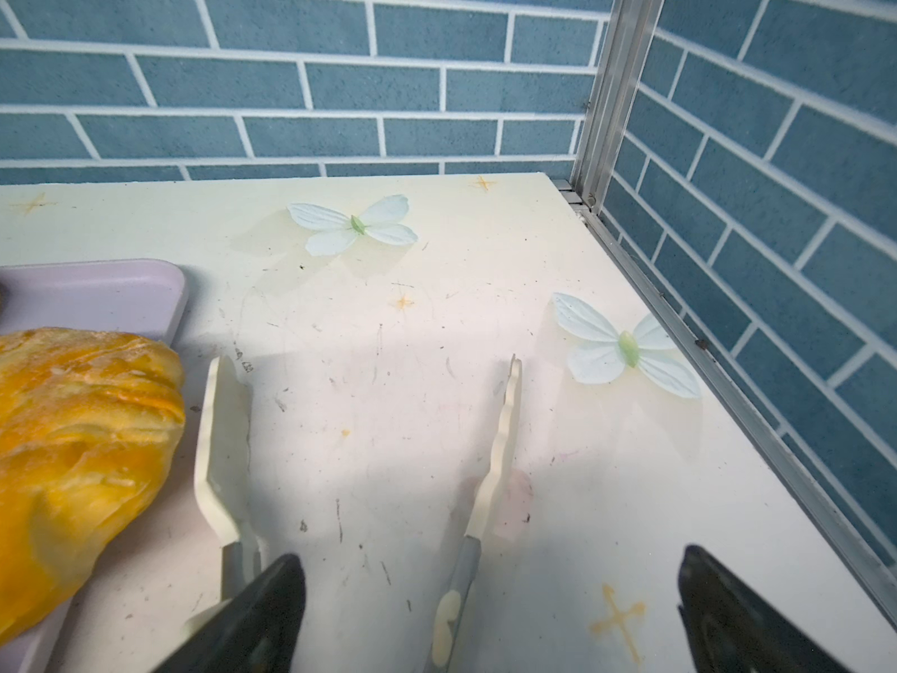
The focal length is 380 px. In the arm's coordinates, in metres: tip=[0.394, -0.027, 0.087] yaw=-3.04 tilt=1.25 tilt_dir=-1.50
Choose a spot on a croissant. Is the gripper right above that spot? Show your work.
Croissant: pixel (59, 405)
Going straight down, the gripper lands at: (466, 637)
Gap right in the picture ≈ -0.151 m
Gap up in the picture ≈ 0.055 m
Picture right, in the arm's axes = (cos(yaw), sin(yaw)) = (cos(-3.04), sin(-3.04)) = (-0.995, -0.101)
Picture up, in the arm's axes = (-sin(yaw), cos(yaw)) = (0.101, -0.995)
Move = gap right × picture right + gap up × picture up = -0.151 × (-0.995, -0.101) + 0.055 × (0.101, -0.995) = (0.156, -0.039) m
New position = tip + move = (0.394, -0.027) + (0.156, -0.039) = (0.550, -0.066) m
Length of the move = √(0.156² + (-0.039)²) = 0.161 m
Lined up (within 0.02 m)? 0.161 ≥ 0.02, so no
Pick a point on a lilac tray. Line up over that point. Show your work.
Lilac tray: pixel (126, 295)
Going straight down, the gripper lands at: (466, 637)
Gap right in the picture ≈ -0.226 m
Gap up in the picture ≈ 0.169 m
Picture right, in the arm's axes = (cos(yaw), sin(yaw)) = (cos(-3.04), sin(-3.04)) = (-0.995, -0.101)
Picture up, in the arm's axes = (-sin(yaw), cos(yaw)) = (0.101, -0.995)
Move = gap right × picture right + gap up × picture up = -0.226 × (-0.995, -0.101) + 0.169 × (0.101, -0.995) = (0.242, -0.145) m
New position = tip + move = (0.394, -0.027) + (0.242, -0.145) = (0.636, -0.172) m
Length of the move = √(0.242² + (-0.145)²) = 0.282 m
Lined up before moving (within 0.02 m)? 0.282 ≥ 0.02, so no
